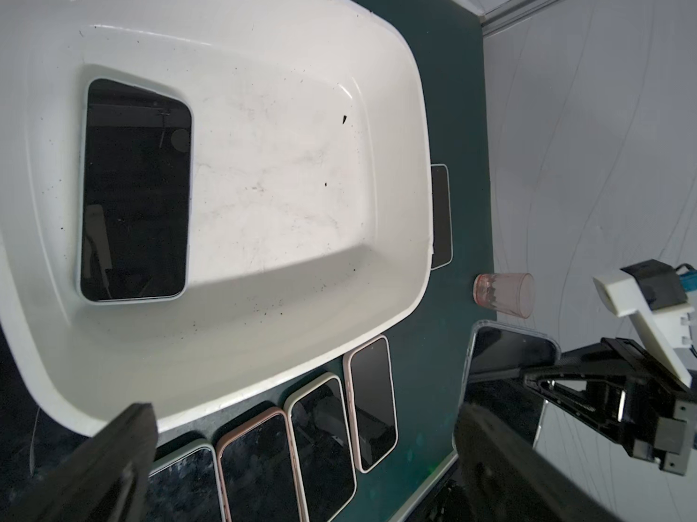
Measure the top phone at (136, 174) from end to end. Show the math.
Real size ≈ 14.4 cm
Edge pixels: (132, 300), (139, 88)
Size in the image = √((139 - 132)² + (300 - 88)²) = 212 px
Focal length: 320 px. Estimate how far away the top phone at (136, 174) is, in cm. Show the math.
Distance = focal length × real size / size in the image = 320 × 14.4 / 212 = 21.7 cm
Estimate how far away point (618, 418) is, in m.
0.267
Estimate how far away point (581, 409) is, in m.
0.285
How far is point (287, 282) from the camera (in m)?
0.319
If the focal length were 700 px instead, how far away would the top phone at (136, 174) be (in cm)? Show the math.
Distance = focal length × real size / size in the image = 700 × 14.4 / 212 = 47.5 cm
